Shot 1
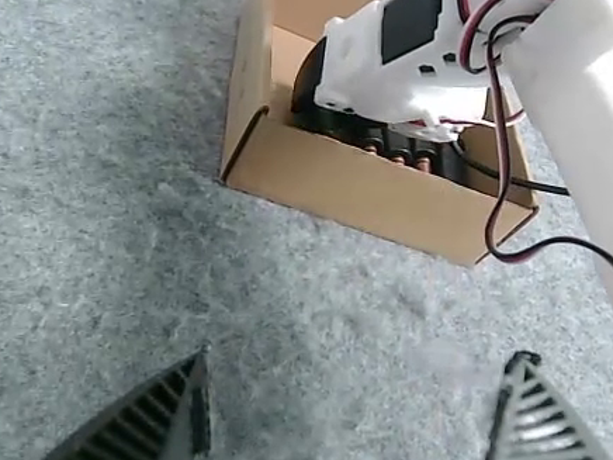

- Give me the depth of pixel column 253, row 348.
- 26.0 cm
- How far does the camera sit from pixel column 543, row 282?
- 37.7 cm
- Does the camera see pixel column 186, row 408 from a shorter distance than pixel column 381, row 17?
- yes
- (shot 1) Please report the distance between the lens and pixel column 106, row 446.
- 9.6 cm
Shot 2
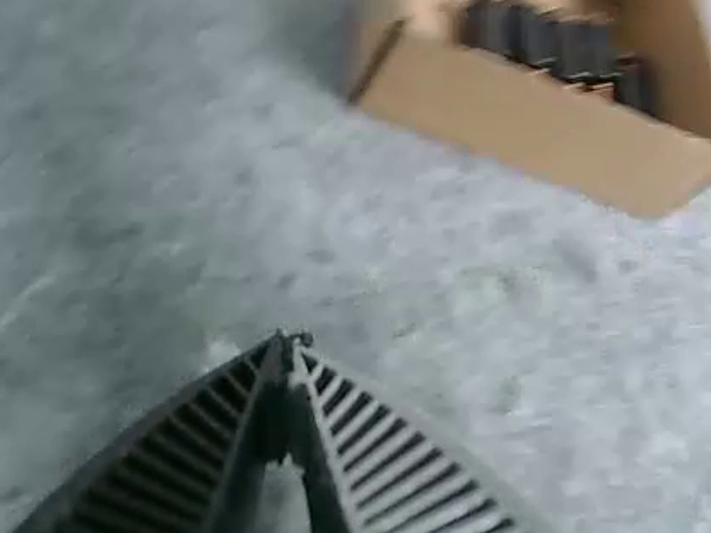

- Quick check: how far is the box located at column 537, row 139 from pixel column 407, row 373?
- 11.3 cm
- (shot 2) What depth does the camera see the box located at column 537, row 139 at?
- 30.6 cm
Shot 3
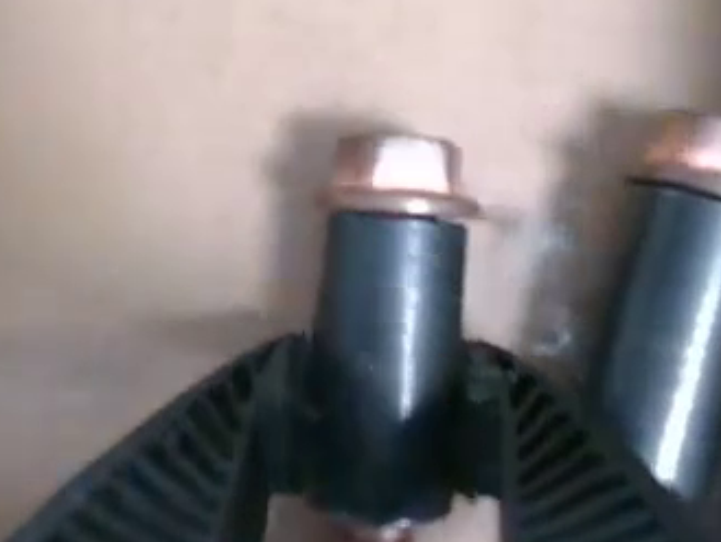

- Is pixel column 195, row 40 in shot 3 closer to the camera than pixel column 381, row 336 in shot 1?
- yes
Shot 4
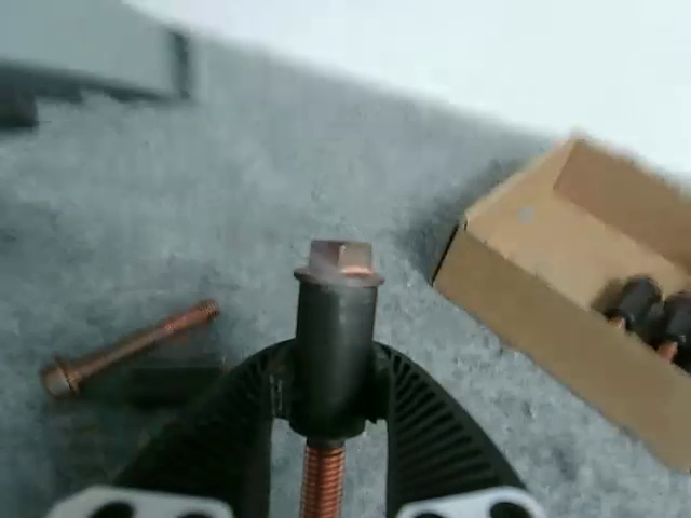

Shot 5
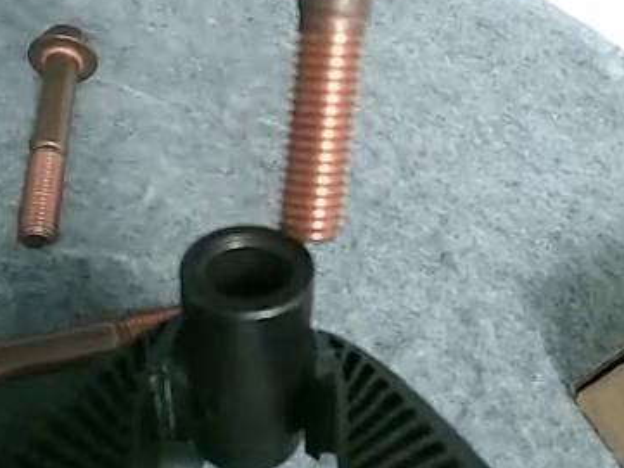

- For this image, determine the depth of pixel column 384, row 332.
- 23.3 cm
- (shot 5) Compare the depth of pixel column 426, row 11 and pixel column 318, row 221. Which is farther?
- pixel column 426, row 11
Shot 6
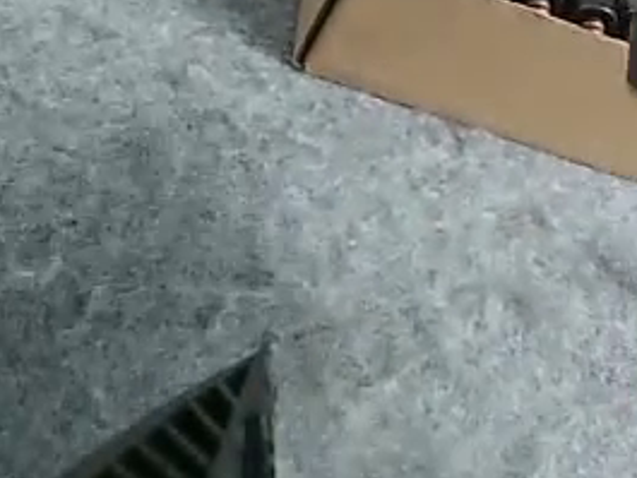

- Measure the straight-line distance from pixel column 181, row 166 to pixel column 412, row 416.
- 8.5 cm
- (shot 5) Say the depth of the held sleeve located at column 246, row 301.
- 10.2 cm
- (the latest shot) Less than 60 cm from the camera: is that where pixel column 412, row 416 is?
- yes
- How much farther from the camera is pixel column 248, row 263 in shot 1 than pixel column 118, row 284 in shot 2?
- 5.4 cm
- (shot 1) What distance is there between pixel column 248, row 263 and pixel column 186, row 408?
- 17.4 cm
